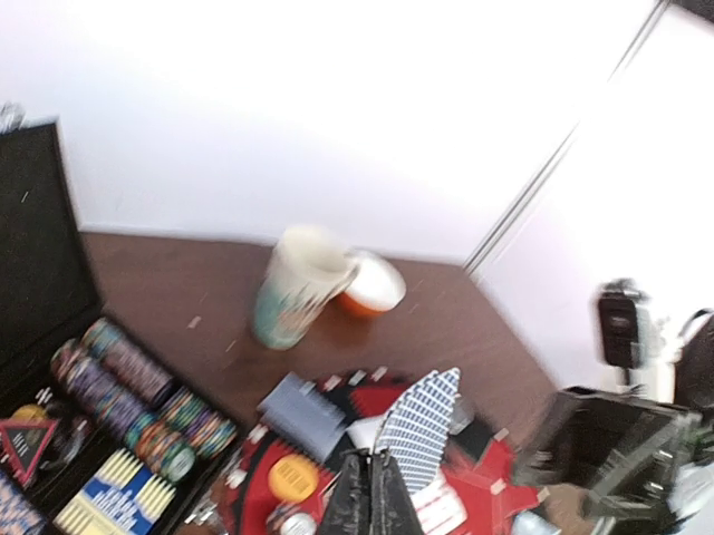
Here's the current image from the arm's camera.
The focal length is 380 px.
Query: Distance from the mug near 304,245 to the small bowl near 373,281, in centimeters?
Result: 21.0 centimeters
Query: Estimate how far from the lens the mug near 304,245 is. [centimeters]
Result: 46.1 centimeters
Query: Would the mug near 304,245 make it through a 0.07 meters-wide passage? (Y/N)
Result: N
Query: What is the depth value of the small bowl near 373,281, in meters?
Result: 0.646 meters
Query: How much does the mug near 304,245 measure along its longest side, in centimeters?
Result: 16.1 centimeters
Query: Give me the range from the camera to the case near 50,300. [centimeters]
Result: 27.9 centimeters
